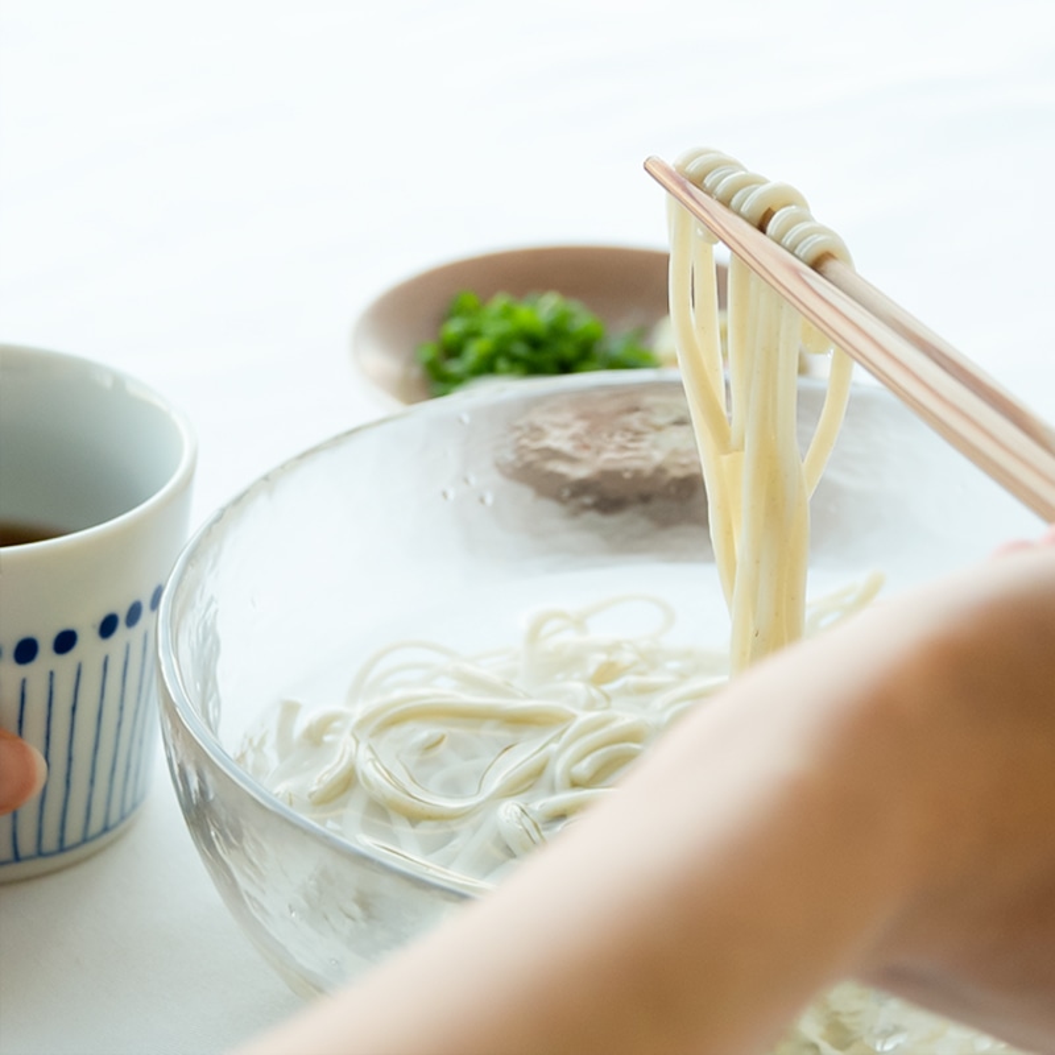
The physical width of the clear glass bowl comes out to 19.5 cm.
